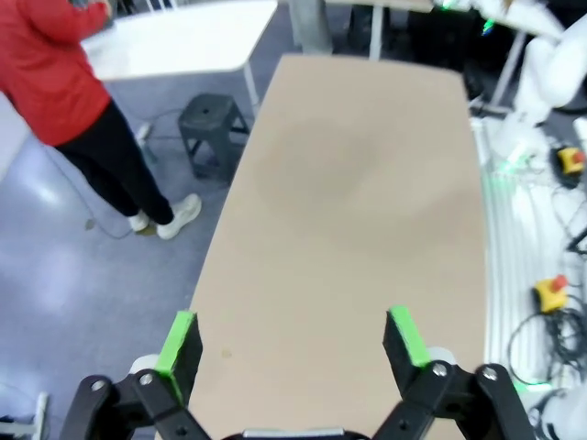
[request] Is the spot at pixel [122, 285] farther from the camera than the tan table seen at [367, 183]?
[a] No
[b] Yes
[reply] b
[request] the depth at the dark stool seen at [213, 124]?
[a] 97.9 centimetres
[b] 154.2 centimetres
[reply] b
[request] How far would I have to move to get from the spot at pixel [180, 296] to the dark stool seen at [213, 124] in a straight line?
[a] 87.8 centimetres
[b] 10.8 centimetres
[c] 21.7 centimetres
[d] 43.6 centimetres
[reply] a
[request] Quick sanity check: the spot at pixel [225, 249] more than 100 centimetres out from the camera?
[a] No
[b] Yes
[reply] a
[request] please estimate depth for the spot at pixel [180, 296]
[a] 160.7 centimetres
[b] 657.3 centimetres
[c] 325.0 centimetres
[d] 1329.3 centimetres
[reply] a
